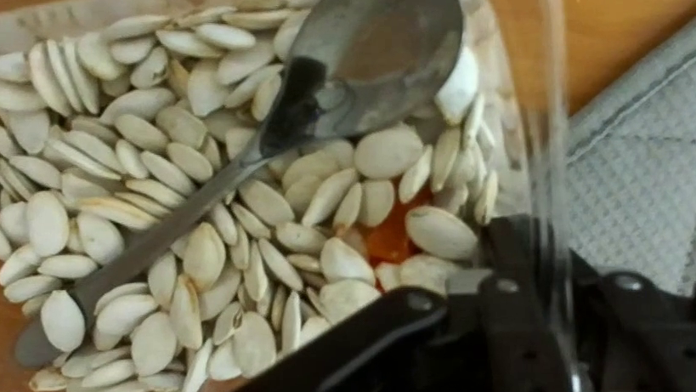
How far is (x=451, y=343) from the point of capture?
11.8 cm

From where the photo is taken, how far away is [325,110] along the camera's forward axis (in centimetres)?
16.3

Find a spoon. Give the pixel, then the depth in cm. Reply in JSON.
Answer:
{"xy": [291, 116], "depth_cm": 16.4}

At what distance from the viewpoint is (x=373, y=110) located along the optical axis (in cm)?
16.0

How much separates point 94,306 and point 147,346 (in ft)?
0.061

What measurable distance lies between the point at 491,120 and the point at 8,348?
0.169 m

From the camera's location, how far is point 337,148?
0.169 meters

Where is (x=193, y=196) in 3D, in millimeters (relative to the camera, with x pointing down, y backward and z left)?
(0, -175, 42)

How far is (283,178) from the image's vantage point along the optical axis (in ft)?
0.576

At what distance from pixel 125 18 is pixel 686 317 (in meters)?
0.156

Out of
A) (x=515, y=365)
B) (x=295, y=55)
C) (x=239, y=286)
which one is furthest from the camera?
(x=239, y=286)

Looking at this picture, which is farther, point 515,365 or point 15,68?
point 15,68

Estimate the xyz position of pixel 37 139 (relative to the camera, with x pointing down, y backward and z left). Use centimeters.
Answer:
(-1.6, -18.3, 8.6)

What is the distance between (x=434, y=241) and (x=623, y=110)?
6.4 centimetres

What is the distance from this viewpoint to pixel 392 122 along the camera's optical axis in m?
0.160

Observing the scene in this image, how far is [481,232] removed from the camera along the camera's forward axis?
16.0 centimetres

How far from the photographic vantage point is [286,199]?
6.88 inches
